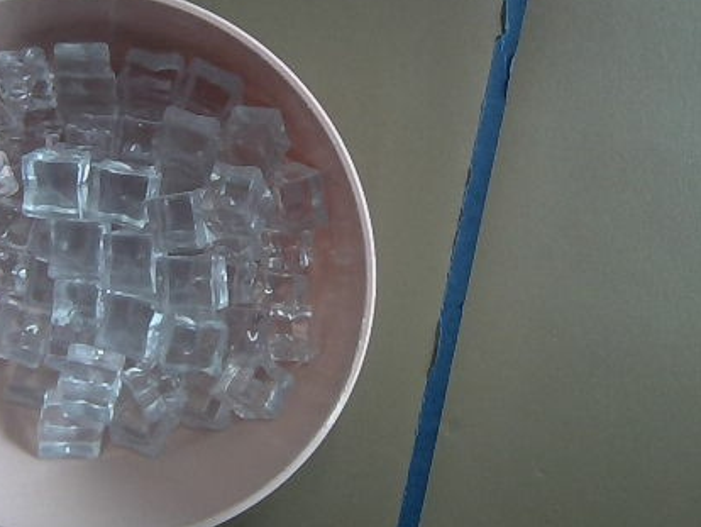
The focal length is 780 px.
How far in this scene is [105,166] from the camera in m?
0.307

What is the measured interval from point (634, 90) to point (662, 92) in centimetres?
1.3

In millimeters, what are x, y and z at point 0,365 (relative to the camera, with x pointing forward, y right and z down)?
(328, -147, 43)

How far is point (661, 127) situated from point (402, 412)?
17.8cm

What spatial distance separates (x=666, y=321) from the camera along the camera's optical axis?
1.222 feet

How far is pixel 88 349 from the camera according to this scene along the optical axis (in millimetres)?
320

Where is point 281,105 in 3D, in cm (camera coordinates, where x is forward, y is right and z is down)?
(30.1, -2.7, -6.1)

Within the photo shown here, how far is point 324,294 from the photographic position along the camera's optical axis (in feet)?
1.056

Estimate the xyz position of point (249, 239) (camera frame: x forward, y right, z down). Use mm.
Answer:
(315, -41, -10)

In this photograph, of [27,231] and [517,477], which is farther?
[517,477]

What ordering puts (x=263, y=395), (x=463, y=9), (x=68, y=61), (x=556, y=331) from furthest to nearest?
(x=556, y=331), (x=463, y=9), (x=263, y=395), (x=68, y=61)

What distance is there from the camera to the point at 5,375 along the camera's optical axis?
1.078 ft

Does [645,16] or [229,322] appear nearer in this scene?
[229,322]

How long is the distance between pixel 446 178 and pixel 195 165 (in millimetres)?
118

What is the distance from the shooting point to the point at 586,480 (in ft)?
1.265

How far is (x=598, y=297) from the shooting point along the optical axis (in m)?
0.370

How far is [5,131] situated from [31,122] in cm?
1.1

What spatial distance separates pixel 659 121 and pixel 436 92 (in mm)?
102

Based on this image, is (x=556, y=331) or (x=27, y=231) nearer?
(x=27, y=231)

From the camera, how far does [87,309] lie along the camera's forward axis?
0.317 meters

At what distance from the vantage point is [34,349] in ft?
1.061

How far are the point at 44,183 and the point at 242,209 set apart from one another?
7.9 cm

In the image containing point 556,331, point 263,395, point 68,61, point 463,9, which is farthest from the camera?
point 556,331
